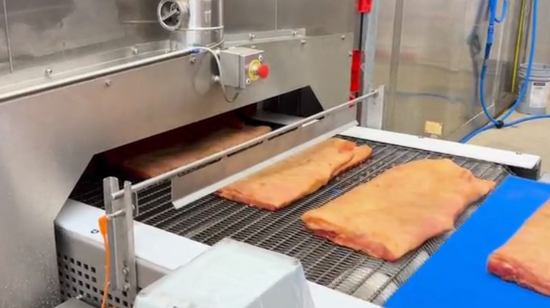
Prompt: Before I go further, how long is the metal support leg at pixel (121, 237)? Use cm. Reply in plain English.
Response: 27cm, roughly.

Prompt: open gripper how much for the metal support leg at pixel (121, 237)? Use cm. Reply in plain English.
Response: Just about 6cm.

Prompt: How wide is the machine control box at pixel (242, 66), for grasping purposes? Use cm. Reply in plain English.
Response: It's about 12cm across.

